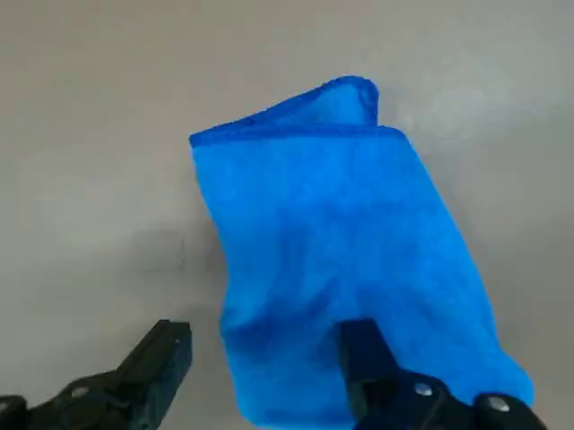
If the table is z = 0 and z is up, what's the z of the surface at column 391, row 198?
Its height is 3.3 cm.
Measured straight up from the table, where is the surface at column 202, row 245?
It's 0.0 cm up.
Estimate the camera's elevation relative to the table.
The camera is at 19.0 cm.
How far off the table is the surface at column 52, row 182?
Its height is 0.0 cm.
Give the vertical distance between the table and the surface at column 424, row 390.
Its height is 10.0 cm.
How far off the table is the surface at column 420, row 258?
Its height is 3.4 cm.
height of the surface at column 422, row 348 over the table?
It's 3.8 cm up.
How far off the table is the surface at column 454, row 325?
It's 3.6 cm up.
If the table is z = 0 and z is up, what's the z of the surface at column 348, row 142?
Its height is 3.7 cm.
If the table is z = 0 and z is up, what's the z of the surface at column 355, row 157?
It's 3.6 cm up.
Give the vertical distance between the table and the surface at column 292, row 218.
It's 3.9 cm up.
